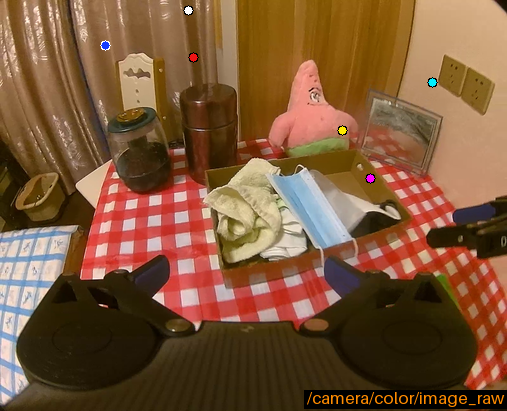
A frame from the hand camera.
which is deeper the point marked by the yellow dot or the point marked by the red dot point marked by the red dot
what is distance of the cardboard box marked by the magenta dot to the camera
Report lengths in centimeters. 44.7
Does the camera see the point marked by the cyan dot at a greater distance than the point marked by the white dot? No
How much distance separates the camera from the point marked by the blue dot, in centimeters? 93.3
